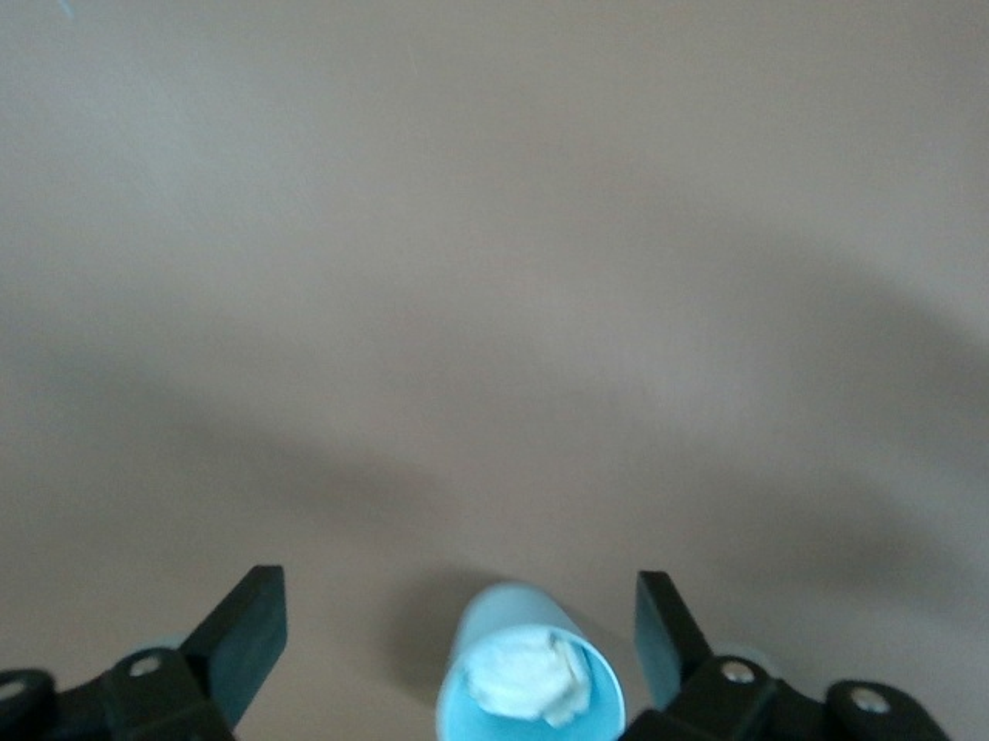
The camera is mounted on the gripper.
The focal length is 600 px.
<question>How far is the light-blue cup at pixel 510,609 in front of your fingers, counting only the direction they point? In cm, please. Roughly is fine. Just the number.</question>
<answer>13</answer>
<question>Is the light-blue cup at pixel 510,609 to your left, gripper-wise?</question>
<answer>No</answer>
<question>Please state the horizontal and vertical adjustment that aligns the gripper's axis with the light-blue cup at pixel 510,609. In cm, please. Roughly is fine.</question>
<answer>right by 2; down by 6</answer>
